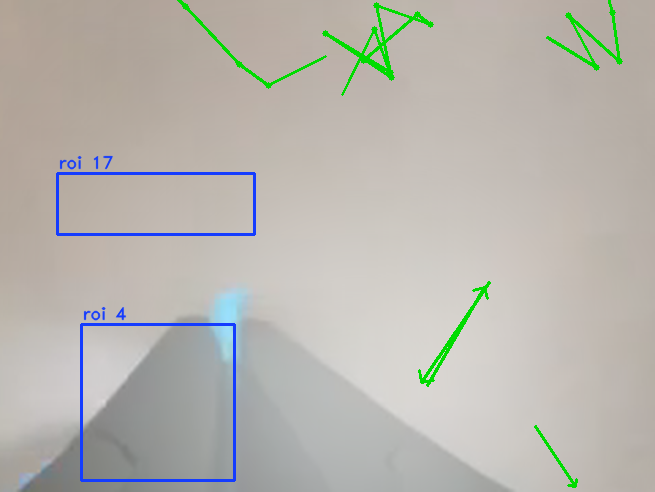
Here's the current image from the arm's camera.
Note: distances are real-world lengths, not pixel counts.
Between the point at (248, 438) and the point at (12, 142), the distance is 5 centimeters.
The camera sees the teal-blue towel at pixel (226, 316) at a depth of 11 centimeters.
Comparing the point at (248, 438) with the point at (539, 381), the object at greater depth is the point at (539, 381).
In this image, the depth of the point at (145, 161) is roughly 10 centimeters.
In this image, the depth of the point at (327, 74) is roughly 10 centimeters.
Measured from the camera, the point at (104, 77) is 10 centimeters away.
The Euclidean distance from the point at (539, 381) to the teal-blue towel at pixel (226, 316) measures 4 centimeters.
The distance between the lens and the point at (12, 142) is 10 centimeters.
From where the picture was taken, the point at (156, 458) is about 7 centimeters away.
